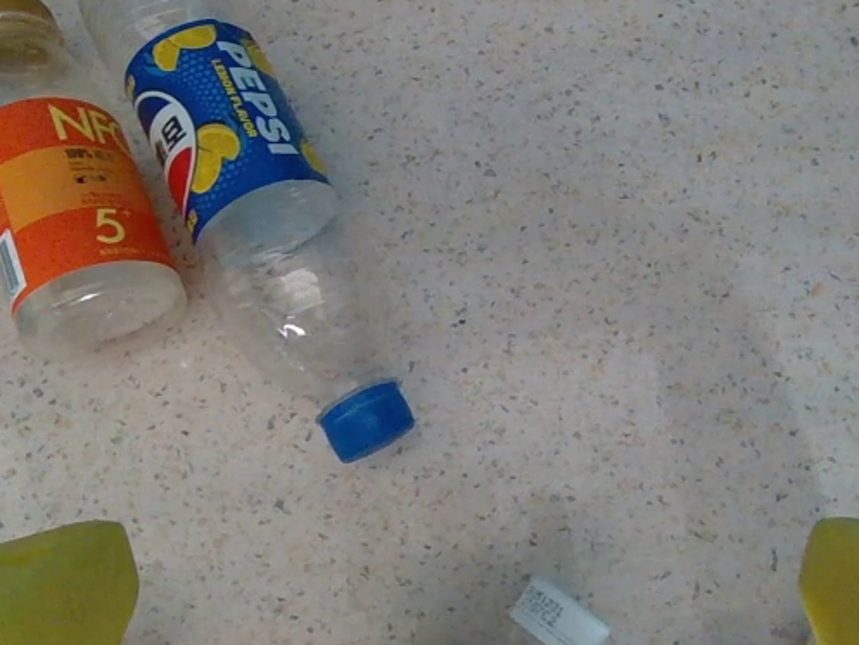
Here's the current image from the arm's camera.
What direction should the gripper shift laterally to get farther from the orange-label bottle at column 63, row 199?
right
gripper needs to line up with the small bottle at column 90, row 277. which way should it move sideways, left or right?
left
